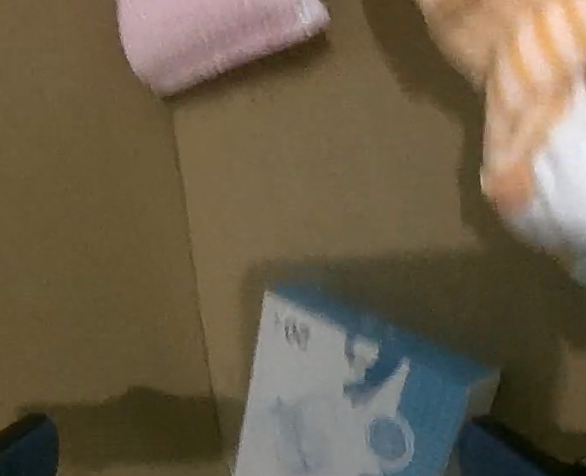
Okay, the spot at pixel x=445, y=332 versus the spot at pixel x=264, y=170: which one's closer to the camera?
The spot at pixel x=445, y=332 and the spot at pixel x=264, y=170 differ in depth, and the closer of them is the spot at pixel x=445, y=332.
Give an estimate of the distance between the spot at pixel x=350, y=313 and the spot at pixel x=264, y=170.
From the spot at pixel x=350, y=313 to the spot at pixel x=264, y=170 it is 57 mm.
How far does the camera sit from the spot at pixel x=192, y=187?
Looking through the camera, the spot at pixel x=192, y=187 is about 235 mm away.
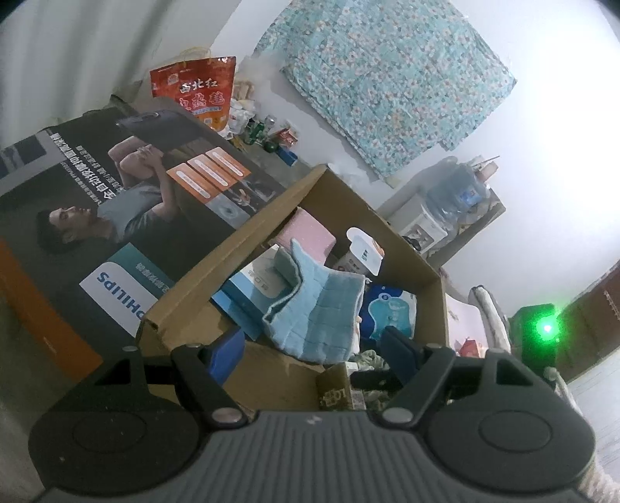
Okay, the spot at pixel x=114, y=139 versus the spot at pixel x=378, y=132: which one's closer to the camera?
The spot at pixel x=114, y=139 and the spot at pixel x=378, y=132 differ in depth, and the closer of them is the spot at pixel x=114, y=139.
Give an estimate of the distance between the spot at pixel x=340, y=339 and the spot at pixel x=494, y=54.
From the spot at pixel x=340, y=339 to the spot at pixel x=494, y=54 it is 1896 mm.
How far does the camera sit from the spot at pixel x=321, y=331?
Looking through the camera, the spot at pixel x=321, y=331 is about 346 mm away.
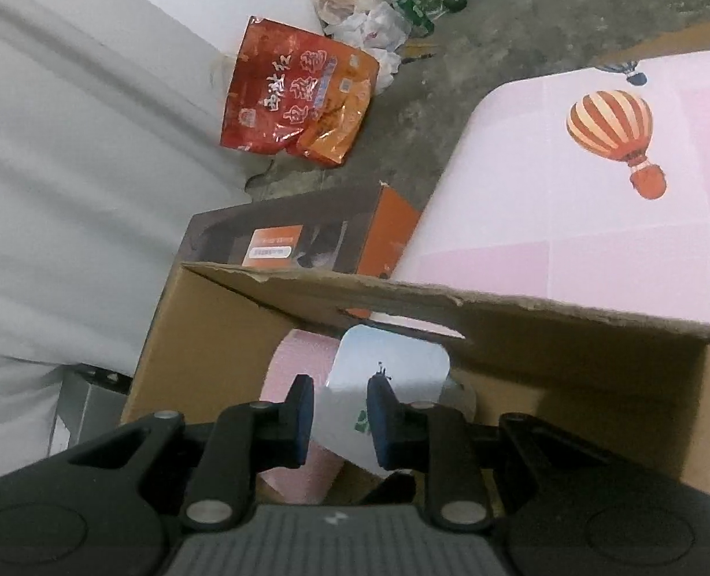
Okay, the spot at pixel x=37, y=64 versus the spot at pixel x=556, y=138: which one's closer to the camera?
The spot at pixel x=37, y=64 and the spot at pixel x=556, y=138 differ in depth, and the closer of them is the spot at pixel x=556, y=138.
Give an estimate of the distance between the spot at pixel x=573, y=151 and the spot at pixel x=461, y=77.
From the spot at pixel x=573, y=151 to the spot at pixel x=461, y=77 it is 938 mm.
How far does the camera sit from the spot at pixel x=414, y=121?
Looking through the camera, the spot at pixel x=414, y=121 is about 1102 mm away.
